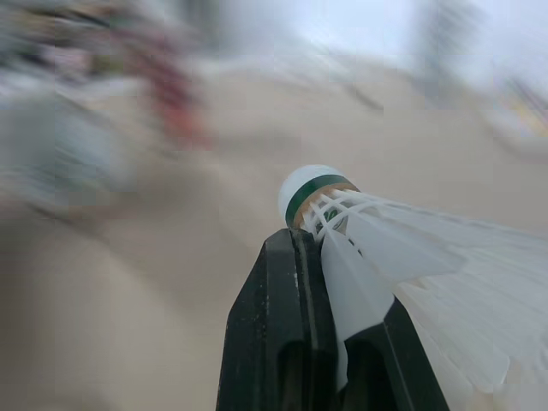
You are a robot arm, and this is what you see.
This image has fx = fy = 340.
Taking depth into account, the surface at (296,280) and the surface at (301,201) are four centimetres apart.
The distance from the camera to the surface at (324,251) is eight centimetres.
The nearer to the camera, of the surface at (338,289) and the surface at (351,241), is the surface at (338,289).
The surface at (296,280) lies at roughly seven centimetres from the camera.
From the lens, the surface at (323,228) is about nine centimetres away.
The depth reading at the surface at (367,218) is nine centimetres.
